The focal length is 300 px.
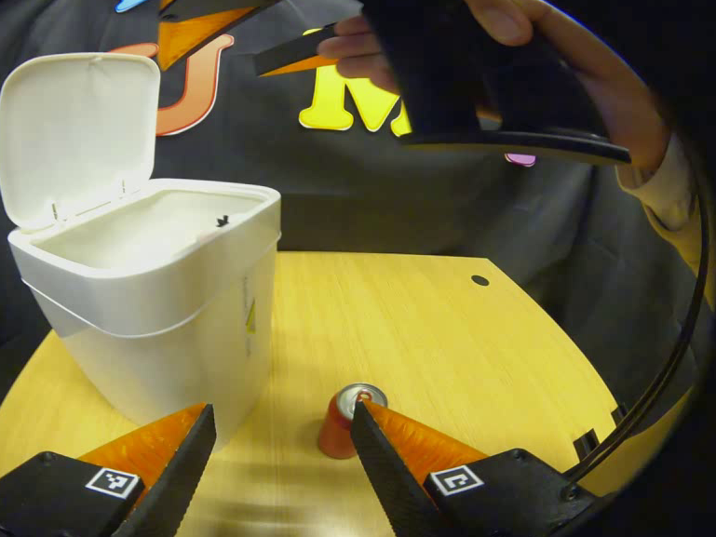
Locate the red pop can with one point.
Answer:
(345, 422)

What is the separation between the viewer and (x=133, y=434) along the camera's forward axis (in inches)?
3.03

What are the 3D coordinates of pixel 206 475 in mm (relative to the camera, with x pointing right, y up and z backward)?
(-147, -255, -215)

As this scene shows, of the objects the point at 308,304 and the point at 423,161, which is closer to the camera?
the point at 308,304

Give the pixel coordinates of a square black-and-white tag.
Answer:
(112, 482)

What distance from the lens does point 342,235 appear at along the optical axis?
2.187ft

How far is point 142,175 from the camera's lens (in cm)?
25.1

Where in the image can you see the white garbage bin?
[159,319]

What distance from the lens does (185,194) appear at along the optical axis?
28.2cm

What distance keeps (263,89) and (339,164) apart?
0.24m

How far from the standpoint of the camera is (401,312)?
22.11 inches

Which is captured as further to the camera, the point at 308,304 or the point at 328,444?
the point at 308,304

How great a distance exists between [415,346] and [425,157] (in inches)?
18.62

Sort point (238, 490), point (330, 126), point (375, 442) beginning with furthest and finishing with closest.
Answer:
point (330, 126), point (238, 490), point (375, 442)

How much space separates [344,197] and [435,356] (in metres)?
0.40

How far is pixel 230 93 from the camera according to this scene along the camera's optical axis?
0.45 metres

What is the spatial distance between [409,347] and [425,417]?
0.487 feet

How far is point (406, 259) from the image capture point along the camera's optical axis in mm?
779

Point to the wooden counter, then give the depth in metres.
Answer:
(439, 338), 0.509 metres

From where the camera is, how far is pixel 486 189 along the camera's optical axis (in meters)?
0.69

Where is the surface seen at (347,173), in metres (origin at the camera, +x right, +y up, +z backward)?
(-0.014, 0.228, -0.602)
